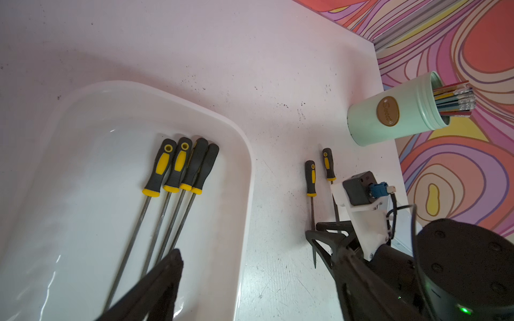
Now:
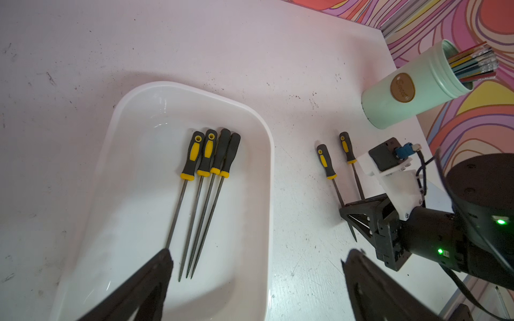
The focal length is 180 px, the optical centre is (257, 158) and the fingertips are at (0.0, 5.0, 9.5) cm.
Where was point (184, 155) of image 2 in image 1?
[150, 167]
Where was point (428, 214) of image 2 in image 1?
[391, 256]
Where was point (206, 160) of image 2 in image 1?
[176, 173]
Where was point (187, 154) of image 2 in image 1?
[153, 166]
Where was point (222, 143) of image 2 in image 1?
[196, 155]
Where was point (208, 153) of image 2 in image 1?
[179, 165]
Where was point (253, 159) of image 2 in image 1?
[231, 174]
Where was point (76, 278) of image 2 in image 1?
out of view
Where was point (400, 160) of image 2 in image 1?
[372, 199]
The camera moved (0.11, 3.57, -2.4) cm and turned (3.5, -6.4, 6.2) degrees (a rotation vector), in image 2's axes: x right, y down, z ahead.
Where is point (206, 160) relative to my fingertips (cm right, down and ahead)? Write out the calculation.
In image 1: (176, 173)
Lens distortion: small
With the camera's turn undone = (176, 173) rotated by (-3.5, 6.4, -6.2) degrees = (201, 191)
Shift in y = 191 − 160 = 31 px
Pixels from centre = 191 − 158 = 33 px
Depth = (focal length × move down − pixels from centre × move ahead) ÷ shift = (180 × 3.57 − 33 × (-2.4)) ÷ 31 = (642.6 − (-79.2)) ÷ 31 = 721.8 ÷ 31 = 23.3 cm
Right of the camera = (x − centre x) × depth ÷ focal length = (206 − 257) × 23.3 ÷ 180 = -6.6 cm
Down from the camera = (y − centre y) × depth ÷ focal length = (160 − 158) × 23.3 ÷ 180 = 0.3 cm
From the fingertips = (right, down, depth) − fingertips = (-6.6, 0.3, 23.3) − (0.0, 5.0, 9.5) = (-6.6, -4.7, 13.8) cm
Between the fingers? no
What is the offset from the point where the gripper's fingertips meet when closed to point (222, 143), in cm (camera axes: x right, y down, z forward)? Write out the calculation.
In image 1: (196, 155)
Lens distortion: small
With the camera's turn undone = (196, 155) rotated by (-3.5, 6.4, -6.2) degrees = (218, 171)
Shift in y = 171 − 143 = 28 px
Pixels from centre = 171 − 158 = 13 px
Depth = (focal length × move down − pixels from centre × move ahead) ÷ shift = (180 × 3.57 − 13 × (-2.4)) ÷ 28 = (642.6 − (-31.2)) ÷ 28 = 673.8 ÷ 28 = 24.1 cm
Right of the camera ≈ -4.8 cm
Down from the camera ≈ -1.8 cm
From the fingertips = (right, down, depth) − fingertips = (-4.8, -1.8, 24.1) − (0.0, 5.0, 9.5) = (-4.8, -6.8, 14.6) cm
Between the fingers? no
